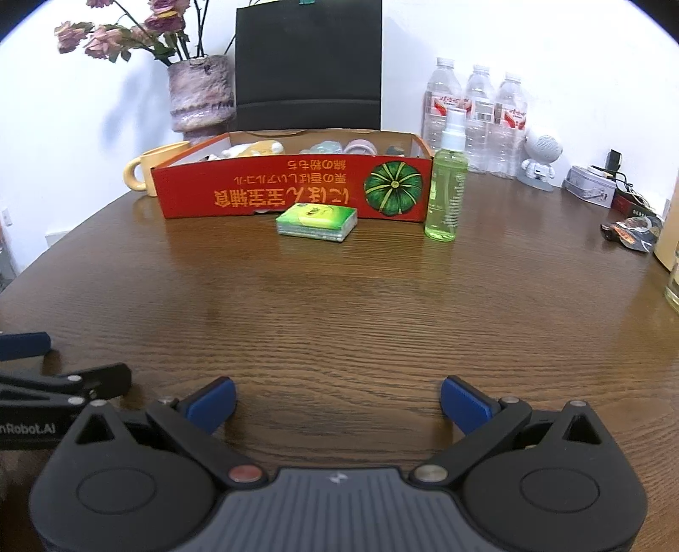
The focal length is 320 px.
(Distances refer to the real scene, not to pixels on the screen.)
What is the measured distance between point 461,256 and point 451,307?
3.10 inches

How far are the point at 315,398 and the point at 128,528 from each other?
0.398 ft

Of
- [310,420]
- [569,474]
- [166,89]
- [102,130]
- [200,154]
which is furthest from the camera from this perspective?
[102,130]

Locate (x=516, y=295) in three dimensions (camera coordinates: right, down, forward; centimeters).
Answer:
(13.7, -0.8, 22.0)

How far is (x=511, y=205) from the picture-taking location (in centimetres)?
39.4

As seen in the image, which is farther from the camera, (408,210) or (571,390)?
(408,210)

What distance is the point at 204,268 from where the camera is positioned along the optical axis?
0.249 m

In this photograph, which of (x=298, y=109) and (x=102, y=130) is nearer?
(x=298, y=109)

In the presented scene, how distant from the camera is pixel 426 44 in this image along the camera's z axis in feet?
1.386

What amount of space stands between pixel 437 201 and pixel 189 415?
0.852 ft

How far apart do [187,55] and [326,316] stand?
0.554m

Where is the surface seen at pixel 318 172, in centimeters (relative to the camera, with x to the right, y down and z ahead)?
(-2.2, -13.2, 29.2)

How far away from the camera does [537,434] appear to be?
0.074 m

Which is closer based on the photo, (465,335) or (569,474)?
(569,474)

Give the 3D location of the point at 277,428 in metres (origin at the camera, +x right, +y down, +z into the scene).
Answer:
(-0.029, 0.057, 0.138)

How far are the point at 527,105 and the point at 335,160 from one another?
17.76 inches

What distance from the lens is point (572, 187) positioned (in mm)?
509

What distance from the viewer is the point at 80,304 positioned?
21.2 centimetres

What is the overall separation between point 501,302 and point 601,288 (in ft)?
0.461

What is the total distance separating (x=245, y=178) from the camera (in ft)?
0.992

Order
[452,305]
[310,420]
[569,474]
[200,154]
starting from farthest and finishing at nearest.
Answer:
[200,154] > [452,305] > [310,420] > [569,474]

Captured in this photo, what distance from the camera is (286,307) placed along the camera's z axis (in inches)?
8.21

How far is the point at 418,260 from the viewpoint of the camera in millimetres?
256
